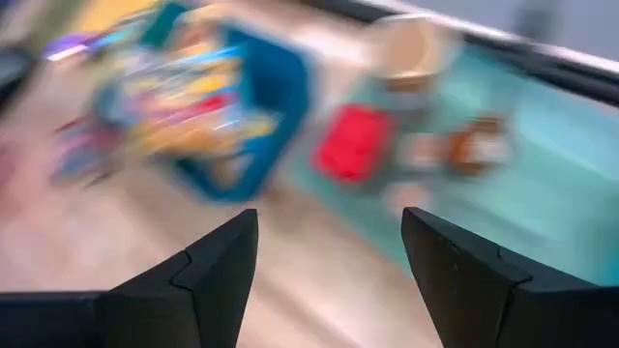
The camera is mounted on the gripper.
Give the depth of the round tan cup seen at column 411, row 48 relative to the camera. From the viewpoint of this photo, the round tan cup seen at column 411, row 48 is 24.0 cm away.
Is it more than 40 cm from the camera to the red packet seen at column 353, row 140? no
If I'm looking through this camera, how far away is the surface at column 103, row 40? Looking through the camera, the surface at column 103, row 40 is about 51.2 cm away.
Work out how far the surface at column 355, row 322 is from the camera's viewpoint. Measured from the camera, the surface at column 355, row 322 is 30.6 cm away.
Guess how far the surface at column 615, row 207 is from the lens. Measured from the camera, the surface at column 615, row 207 is 26.9 cm away.
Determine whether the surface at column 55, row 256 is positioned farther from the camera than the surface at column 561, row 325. yes
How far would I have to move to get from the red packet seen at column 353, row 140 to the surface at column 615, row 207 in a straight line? From the red packet seen at column 353, row 140 to the surface at column 615, row 207 it is 23.4 cm.
